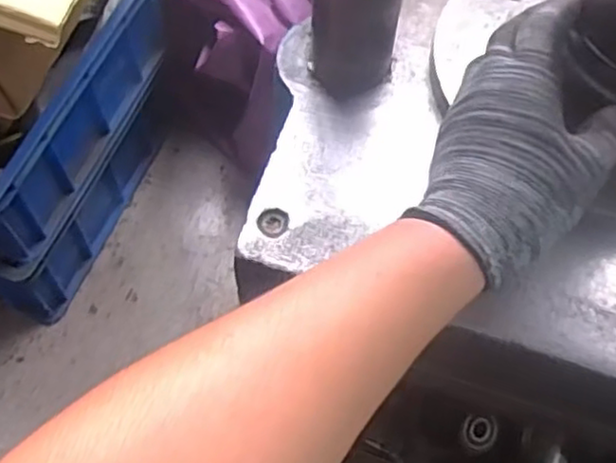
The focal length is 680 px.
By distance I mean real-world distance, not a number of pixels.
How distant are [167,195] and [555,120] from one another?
2.312 ft

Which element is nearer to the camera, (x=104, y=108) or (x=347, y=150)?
(x=347, y=150)

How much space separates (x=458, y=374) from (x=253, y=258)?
0.405 metres

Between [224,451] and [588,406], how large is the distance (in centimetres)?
56.4

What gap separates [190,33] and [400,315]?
0.761 m

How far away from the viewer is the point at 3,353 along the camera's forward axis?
2.878 ft

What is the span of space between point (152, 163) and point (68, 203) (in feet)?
0.716

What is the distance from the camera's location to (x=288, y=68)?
0.538 meters

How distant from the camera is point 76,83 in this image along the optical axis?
740mm

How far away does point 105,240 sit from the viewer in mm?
950

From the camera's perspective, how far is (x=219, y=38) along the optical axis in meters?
0.807

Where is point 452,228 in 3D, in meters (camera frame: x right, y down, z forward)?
(0.073, -0.004, 0.364)

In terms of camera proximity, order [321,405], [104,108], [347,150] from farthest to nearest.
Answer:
[104,108], [347,150], [321,405]

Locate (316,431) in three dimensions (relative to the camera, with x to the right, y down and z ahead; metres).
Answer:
(0.002, 0.088, 0.326)

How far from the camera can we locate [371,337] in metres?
0.341

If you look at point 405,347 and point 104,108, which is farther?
point 104,108

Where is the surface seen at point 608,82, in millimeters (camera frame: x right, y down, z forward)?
(184, -94, 429)

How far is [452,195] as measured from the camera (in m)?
0.379

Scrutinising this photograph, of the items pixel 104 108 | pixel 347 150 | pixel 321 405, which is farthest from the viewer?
pixel 104 108

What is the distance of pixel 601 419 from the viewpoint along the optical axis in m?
0.750

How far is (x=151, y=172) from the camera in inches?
39.60

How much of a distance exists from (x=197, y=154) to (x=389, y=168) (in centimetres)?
56.4
